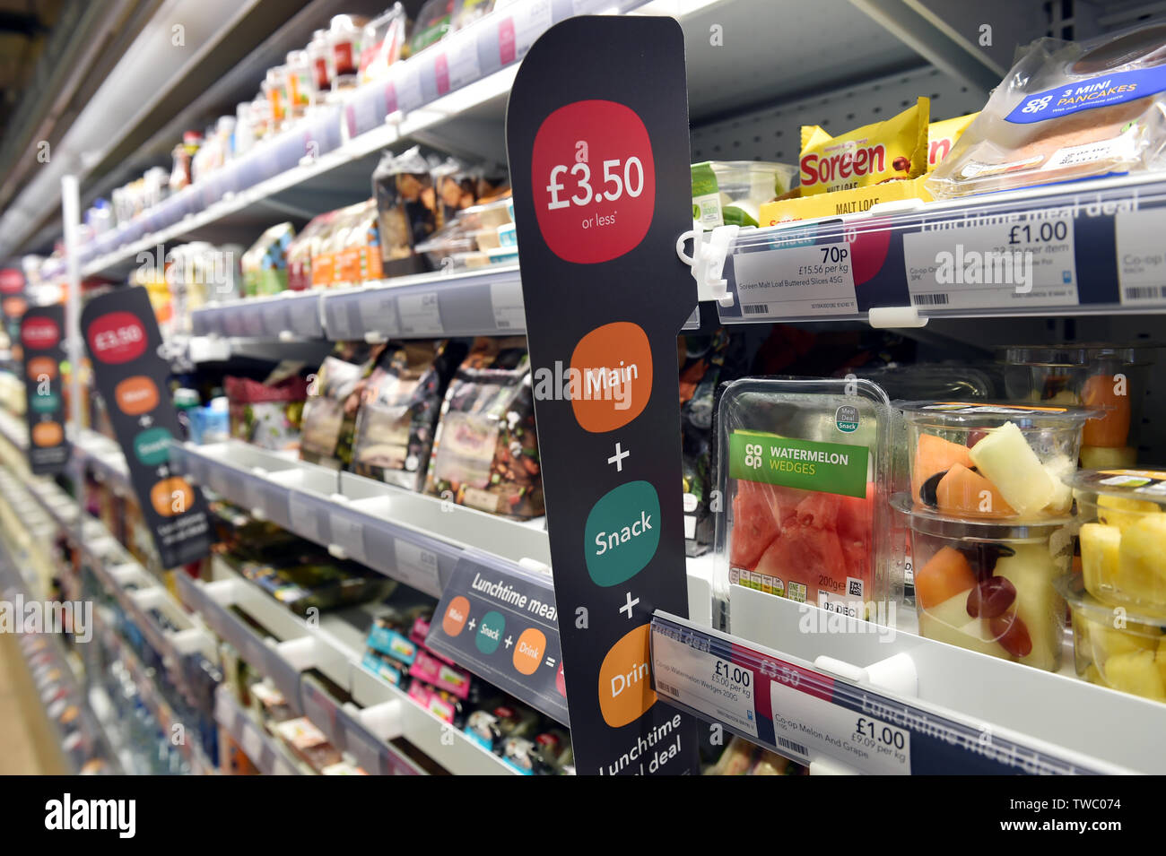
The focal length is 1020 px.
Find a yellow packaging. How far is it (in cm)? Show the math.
Pixel: (840, 202)
Opposite edges: (759, 216), (925, 187)
Apparent size = √((925 - 759)² + (216 - 187)²) = 169 px
Physical size ≈ 11.4 cm
Depth = focal length × physical size / apparent size = 1020 × 11.4 / 169 = 68.8 cm
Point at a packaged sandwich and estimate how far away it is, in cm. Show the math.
Pixel: (489, 435)
Opposite edges: (486, 509), (493, 339)
Apparent size = √((493 - 486)² + (509 - 339)²) = 170 px
Physical size ≈ 18.3 cm
Depth = focal length × physical size / apparent size = 1020 × 18.3 / 170 = 109.8 cm
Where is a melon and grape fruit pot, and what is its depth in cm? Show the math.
Pixel: (992, 601)
Opposite edges: (916, 573), (1060, 626)
Apparent size = √((1060 - 916)² + (626 - 573)²) = 153 px
Physical size ≈ 9.1 cm
Depth = focal length × physical size / apparent size = 1020 × 9.1 / 153 = 60.7 cm
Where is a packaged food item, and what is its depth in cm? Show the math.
Pixel: (804, 491)
Opposite edges: (791, 380), (821, 606)
Apparent size = √((821 - 791)² + (606 - 380)²) = 228 px
Physical size ≈ 15.5 cm
Depth = focal length × physical size / apparent size = 1020 × 15.5 / 228 = 69.3 cm
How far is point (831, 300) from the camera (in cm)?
64.4
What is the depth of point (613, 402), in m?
0.64
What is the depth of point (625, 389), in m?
0.65
